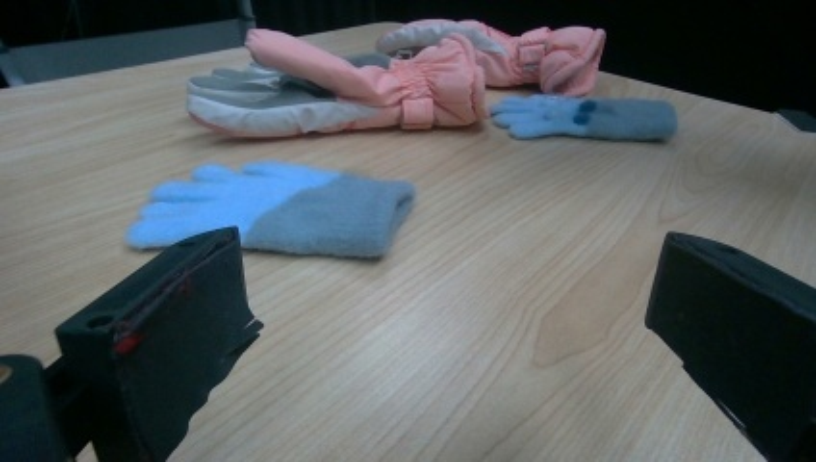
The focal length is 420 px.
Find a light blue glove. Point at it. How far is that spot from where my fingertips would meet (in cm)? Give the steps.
Where the fingertips would meet: pixel (443, 259), depth ≈ 11.4 cm
Light blue glove: pixel (305, 210), depth ≈ 20.3 cm
Forward = object depth - fingertip depth = 20.3 - 11.4 = 8.9 cm
Right of the fingertips ≈ -5.9 cm
Down from the fingertips ≈ -1.7 cm
Total distance = √(forward² + right² + down²) = √(8.9² + (-5.9)² + (-1.7)²) = 10.8 cm
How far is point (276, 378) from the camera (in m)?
0.143
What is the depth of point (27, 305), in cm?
16.6
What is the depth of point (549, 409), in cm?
13.7
